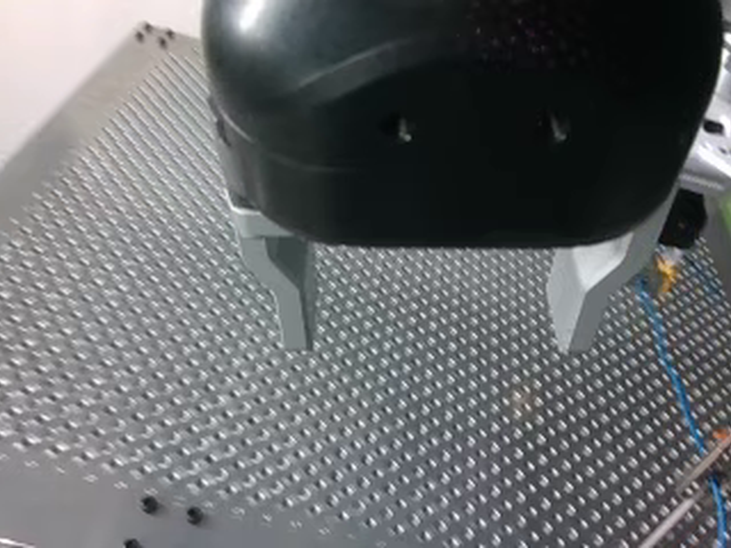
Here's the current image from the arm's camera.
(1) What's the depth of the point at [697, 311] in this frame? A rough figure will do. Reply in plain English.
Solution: By my estimate, the point at [697, 311] is 74 centimetres from the camera.
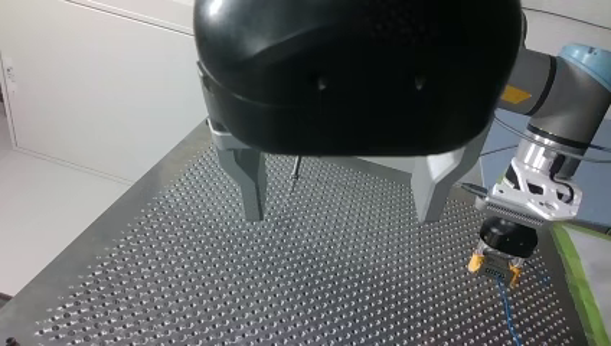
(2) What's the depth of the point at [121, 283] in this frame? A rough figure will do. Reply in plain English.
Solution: By my estimate, the point at [121, 283] is 59 centimetres from the camera.
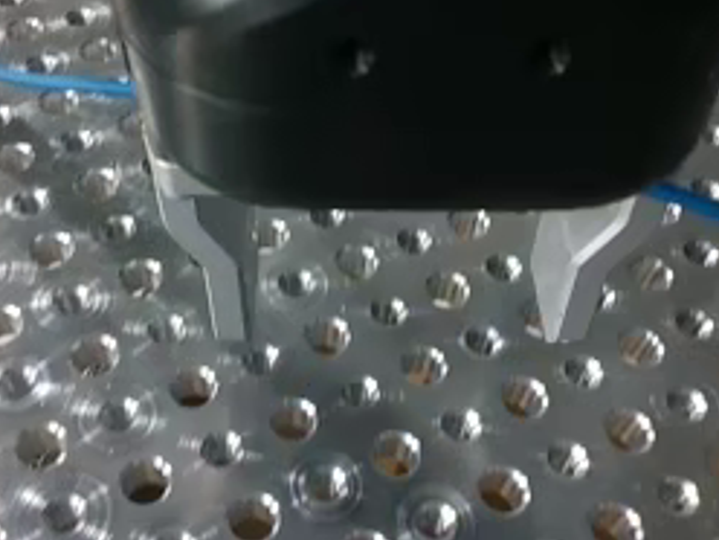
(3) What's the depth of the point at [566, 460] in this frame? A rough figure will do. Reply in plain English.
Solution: By my estimate, the point at [566, 460] is 17 centimetres from the camera.
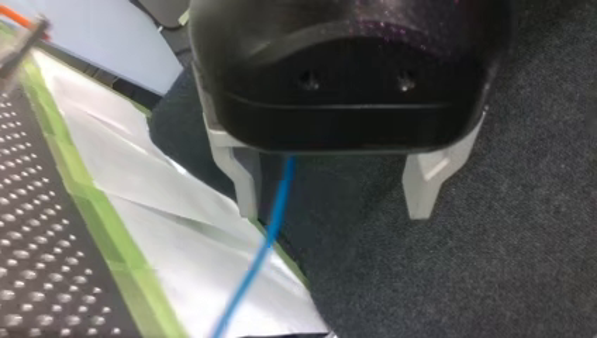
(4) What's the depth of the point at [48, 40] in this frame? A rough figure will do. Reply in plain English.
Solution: By my estimate, the point at [48, 40] is 77 centimetres from the camera.
